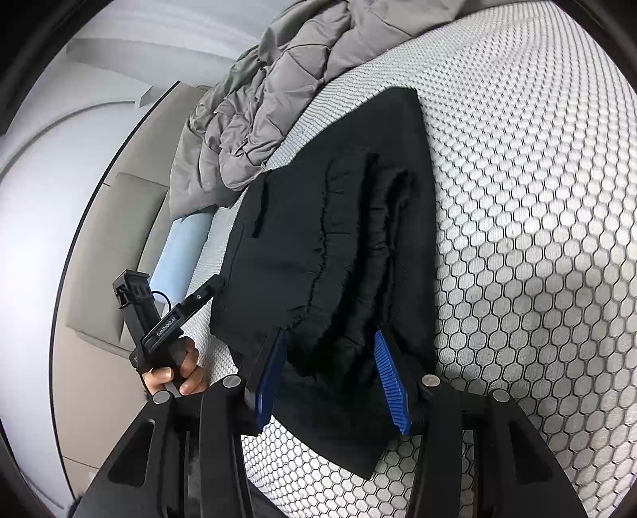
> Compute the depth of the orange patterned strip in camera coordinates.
I don't see any orange patterned strip in this image.
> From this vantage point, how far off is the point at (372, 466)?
10.5 centimeters
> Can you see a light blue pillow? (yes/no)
yes
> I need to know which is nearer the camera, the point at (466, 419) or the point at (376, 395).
the point at (466, 419)
